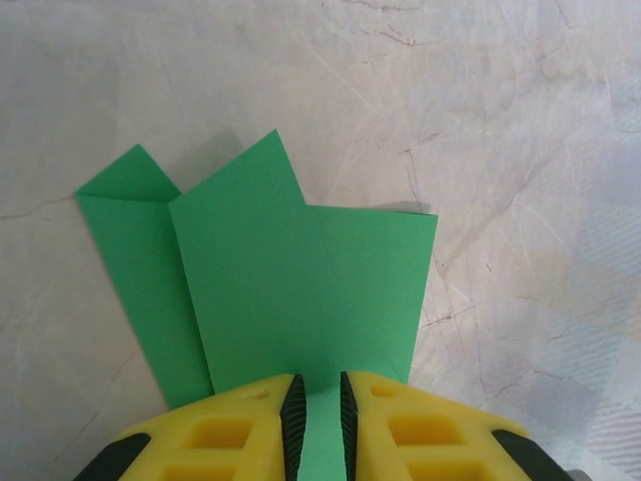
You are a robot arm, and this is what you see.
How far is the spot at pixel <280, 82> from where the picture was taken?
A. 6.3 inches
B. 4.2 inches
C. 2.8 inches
C
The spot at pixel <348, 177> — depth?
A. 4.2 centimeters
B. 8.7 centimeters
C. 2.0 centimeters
B
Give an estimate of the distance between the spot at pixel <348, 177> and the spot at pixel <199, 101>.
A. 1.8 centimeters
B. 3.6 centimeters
B
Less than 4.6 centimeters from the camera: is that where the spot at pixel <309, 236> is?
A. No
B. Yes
A
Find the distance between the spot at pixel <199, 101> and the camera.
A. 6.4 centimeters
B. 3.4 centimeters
A
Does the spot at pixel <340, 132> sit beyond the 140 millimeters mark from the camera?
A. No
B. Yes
A
